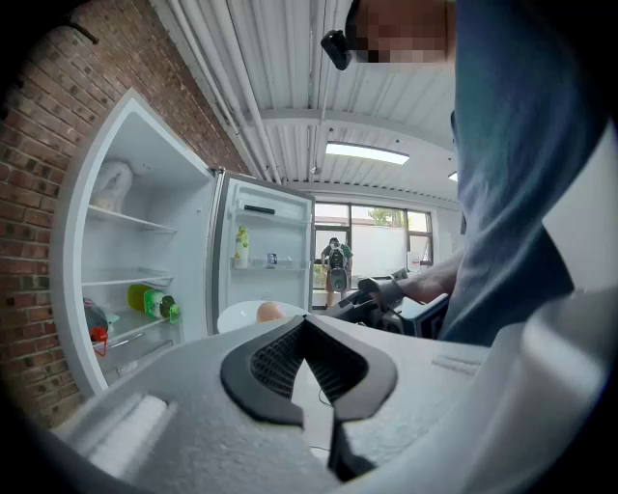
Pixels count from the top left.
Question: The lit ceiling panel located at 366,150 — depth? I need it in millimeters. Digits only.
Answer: 1662

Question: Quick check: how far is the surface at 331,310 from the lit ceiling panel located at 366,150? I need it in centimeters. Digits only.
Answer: 212.5

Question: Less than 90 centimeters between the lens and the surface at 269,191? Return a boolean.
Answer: true

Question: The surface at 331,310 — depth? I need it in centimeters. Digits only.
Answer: 20.6

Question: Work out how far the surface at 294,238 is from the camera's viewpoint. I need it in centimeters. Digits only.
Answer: 70.0

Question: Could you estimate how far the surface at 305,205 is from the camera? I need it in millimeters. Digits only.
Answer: 746

